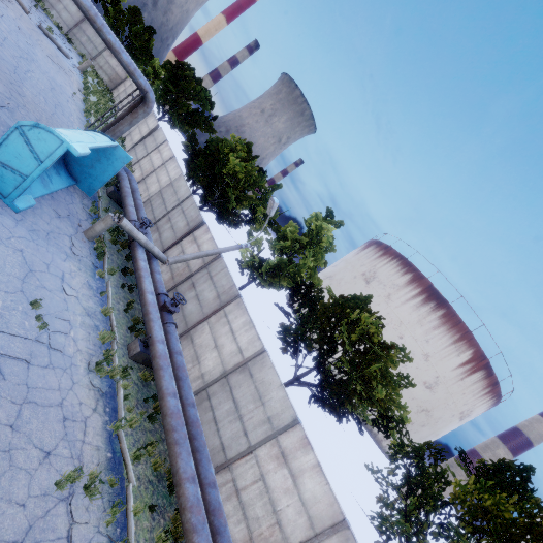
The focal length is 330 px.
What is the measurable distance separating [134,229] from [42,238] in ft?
12.0

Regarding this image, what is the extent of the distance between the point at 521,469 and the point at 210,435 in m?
9.48

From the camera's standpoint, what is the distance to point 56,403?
736cm

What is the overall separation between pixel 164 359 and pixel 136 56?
145 ft

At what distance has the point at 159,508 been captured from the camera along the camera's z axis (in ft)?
26.9

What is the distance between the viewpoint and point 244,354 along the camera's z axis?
12.7 meters

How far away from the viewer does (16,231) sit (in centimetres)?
967

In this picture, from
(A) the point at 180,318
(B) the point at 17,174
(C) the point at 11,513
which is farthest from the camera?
(A) the point at 180,318

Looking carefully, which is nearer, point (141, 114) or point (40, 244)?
point (40, 244)

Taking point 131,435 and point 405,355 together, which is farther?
point 405,355

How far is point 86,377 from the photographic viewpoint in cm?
867

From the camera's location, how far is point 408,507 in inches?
425

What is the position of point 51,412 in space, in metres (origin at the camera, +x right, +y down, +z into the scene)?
(-4.95, 3.17, 7.10)

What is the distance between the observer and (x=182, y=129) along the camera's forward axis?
33.8 metres

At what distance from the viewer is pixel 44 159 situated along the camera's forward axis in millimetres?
9825

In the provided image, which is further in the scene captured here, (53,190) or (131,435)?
(53,190)

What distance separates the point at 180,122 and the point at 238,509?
34065 mm

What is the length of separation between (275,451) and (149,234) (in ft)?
37.8

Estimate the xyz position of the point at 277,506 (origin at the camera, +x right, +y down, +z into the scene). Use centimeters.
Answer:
(16, 695, 950)

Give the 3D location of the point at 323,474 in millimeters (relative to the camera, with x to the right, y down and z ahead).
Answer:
(1516, 5940, 9493)

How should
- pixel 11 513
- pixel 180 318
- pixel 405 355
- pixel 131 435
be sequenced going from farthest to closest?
pixel 405 355 → pixel 180 318 → pixel 131 435 → pixel 11 513

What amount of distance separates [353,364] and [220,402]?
6031 millimetres

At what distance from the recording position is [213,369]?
1291 cm
